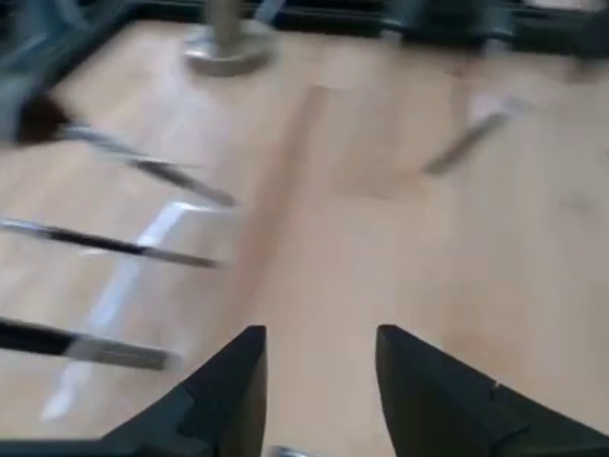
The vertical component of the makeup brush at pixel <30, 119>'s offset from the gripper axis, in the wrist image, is 4.6 cm up.
